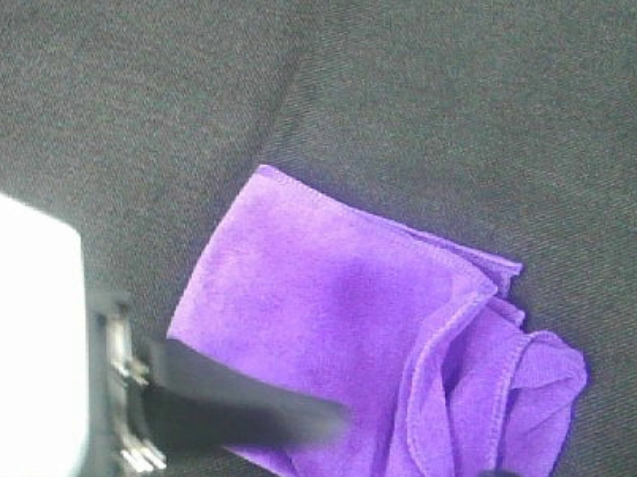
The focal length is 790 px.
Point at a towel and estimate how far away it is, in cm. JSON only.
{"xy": [338, 303], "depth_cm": 37.7}
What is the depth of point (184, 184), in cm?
43.2
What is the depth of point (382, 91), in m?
0.42
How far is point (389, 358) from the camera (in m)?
0.36
